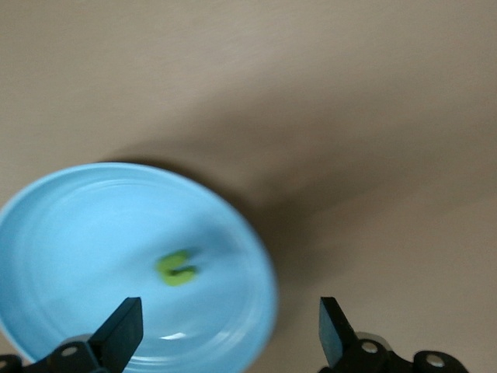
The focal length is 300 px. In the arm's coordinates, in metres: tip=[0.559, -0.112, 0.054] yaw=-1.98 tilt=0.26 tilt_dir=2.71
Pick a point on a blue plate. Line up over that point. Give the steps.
Blue plate: at (234, 225)
Going straight down, the gripper lands at: (236, 253)
Error right in the image ≈ -0.001 m
Error up in the image ≈ 0.025 m
Image right, in the arm's axes = (cos(yaw), sin(yaw)) = (cos(-1.98), sin(-1.98)) = (-0.398, -0.917)
Image up, in the arm's axes = (-sin(yaw), cos(yaw)) = (0.917, -0.398)
Move = error right × image right + error up × image up = -0.001 × (-0.398, -0.917) + 0.025 × (0.917, -0.398) = (0.023, -0.009) m
Goal = tip + move = (0.559, -0.112) + (0.023, -0.009) = (0.582, -0.121) m
Length of the move = √(0.023² + (-0.009)²) = 0.025 m
Already lined up (within 0.02 m)? 0.025 ≥ 0.02, so no
